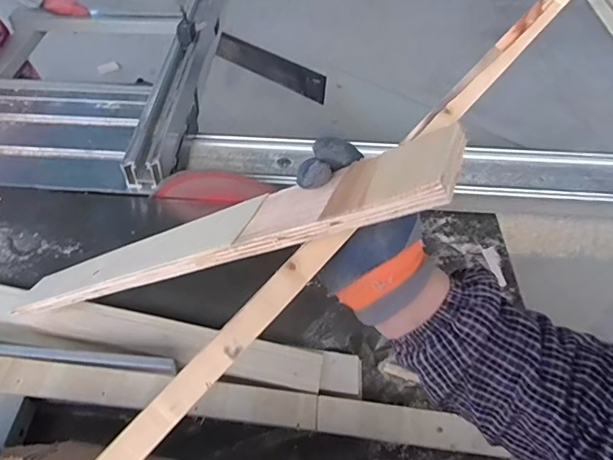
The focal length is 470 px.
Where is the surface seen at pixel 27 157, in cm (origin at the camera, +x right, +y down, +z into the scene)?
(-56.4, -14.5, 88.5)

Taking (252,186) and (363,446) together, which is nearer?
(363,446)

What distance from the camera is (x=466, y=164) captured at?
1.09 m

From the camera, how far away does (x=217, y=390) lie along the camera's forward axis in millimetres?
570

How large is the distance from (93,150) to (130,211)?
186 mm

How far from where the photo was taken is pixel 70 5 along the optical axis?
1.22 meters

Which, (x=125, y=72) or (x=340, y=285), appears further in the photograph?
(x=125, y=72)

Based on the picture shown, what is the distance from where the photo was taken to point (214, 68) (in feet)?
8.84

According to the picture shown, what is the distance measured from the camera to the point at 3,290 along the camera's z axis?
66.4cm

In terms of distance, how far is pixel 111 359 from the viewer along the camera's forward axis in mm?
564

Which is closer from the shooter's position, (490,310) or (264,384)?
(490,310)

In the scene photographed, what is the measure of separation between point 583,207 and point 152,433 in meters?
1.11

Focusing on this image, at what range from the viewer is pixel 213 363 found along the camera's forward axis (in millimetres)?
317

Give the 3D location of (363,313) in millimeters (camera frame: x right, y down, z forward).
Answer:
(43, 64, 370)

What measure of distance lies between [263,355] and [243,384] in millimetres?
52

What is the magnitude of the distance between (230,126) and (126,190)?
5.038ft

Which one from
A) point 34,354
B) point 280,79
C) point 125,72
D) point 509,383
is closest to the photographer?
point 509,383

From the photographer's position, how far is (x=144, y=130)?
2.877ft

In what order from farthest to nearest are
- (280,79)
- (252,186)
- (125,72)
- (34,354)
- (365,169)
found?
1. (125,72)
2. (280,79)
3. (252,186)
4. (34,354)
5. (365,169)

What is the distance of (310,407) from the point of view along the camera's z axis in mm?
577

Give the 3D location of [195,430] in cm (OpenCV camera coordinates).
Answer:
(-14.2, 25.3, 58.0)

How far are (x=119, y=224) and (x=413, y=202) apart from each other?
2.201 ft

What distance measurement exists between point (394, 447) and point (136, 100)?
0.85 m
